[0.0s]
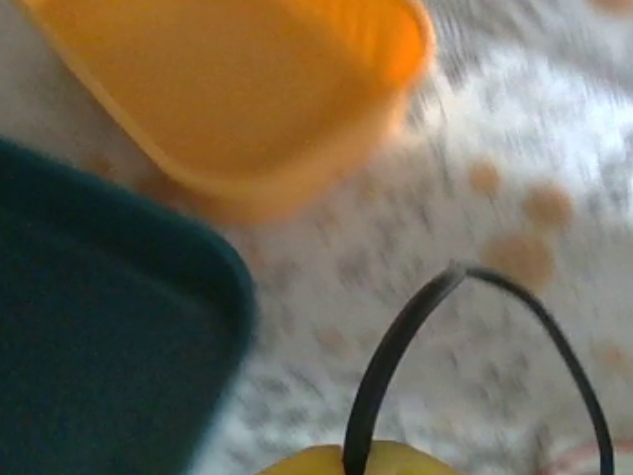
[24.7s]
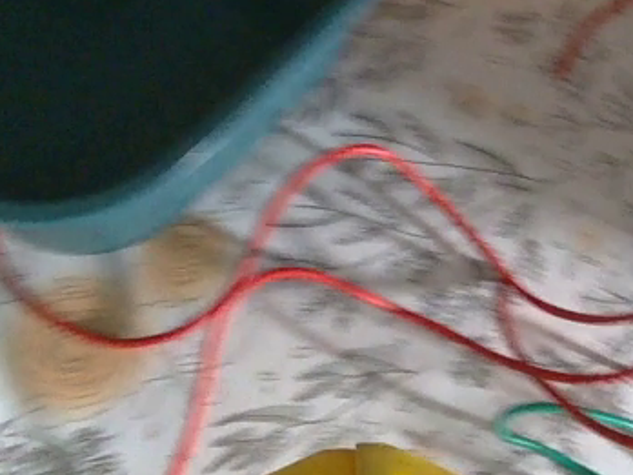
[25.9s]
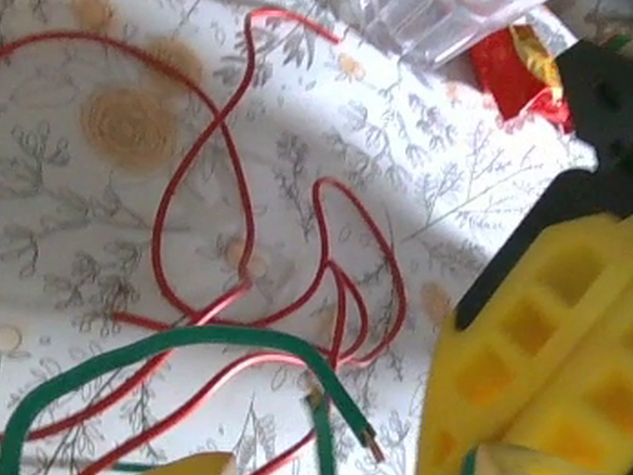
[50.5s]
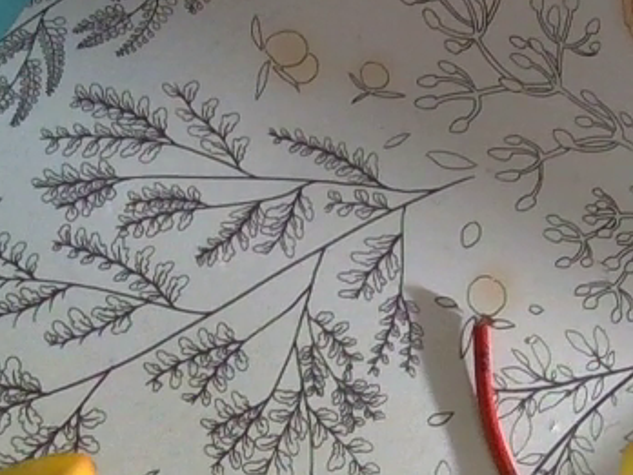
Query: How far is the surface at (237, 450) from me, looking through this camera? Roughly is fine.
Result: Estimated at 14 centimeters.
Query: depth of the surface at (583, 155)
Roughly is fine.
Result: 16 centimeters, roughly.
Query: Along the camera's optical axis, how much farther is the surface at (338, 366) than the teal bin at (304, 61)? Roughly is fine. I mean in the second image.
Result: Just about 3 centimeters.
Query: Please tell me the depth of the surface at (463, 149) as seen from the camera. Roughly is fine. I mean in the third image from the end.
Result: Depth: 26 centimeters.
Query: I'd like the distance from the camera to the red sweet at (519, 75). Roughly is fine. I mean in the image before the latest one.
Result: Somewhere near 41 centimeters.
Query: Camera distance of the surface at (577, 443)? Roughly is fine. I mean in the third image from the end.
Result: Somewhere near 23 centimeters.
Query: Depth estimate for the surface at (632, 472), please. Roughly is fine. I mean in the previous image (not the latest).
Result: Approximately 10 centimeters.
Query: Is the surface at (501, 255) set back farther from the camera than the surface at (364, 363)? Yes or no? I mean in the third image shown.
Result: no
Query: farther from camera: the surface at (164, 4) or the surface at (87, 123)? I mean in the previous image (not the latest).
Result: The surface at (164, 4) lies farther out.
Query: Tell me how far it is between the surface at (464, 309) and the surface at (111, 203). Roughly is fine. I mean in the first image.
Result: Best guess: 18 centimeters.
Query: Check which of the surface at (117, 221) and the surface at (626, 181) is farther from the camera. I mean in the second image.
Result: The surface at (626, 181) sits farther back.
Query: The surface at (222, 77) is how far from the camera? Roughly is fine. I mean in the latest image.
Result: 15 centimeters.
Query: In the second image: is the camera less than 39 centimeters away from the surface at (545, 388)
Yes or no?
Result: yes
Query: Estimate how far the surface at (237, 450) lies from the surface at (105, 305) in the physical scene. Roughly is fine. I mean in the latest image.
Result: Straight line: 4 centimeters.
